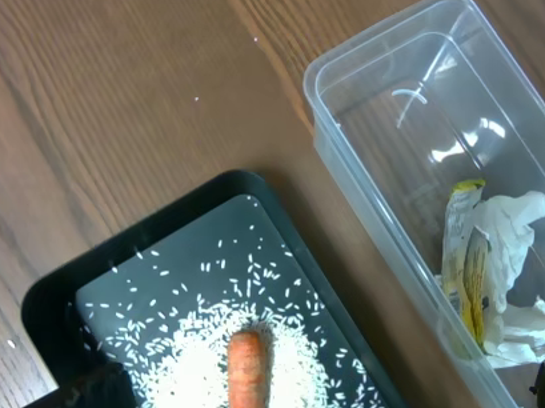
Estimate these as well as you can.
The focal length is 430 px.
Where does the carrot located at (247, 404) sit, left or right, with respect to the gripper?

left

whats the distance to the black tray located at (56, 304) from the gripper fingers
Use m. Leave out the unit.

0.298

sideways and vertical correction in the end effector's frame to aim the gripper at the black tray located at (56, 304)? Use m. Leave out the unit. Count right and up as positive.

-0.201, -0.114

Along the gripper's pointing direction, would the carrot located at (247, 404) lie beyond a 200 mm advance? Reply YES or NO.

NO

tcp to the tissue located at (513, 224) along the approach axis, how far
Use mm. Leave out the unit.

224

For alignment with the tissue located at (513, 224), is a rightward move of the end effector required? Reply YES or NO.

YES

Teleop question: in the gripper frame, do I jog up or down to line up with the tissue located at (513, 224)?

down

